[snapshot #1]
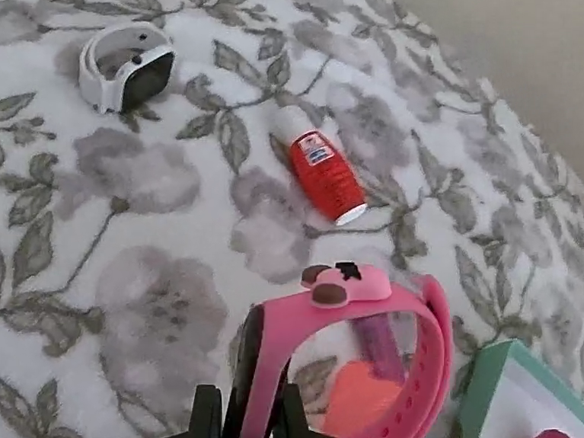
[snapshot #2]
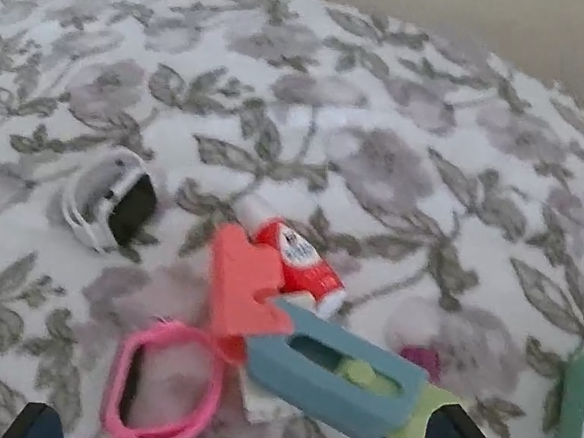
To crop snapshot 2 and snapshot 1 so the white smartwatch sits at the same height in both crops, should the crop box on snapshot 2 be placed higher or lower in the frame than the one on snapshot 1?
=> lower
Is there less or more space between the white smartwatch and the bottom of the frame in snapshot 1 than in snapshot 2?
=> more
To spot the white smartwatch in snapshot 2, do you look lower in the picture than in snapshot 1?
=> yes
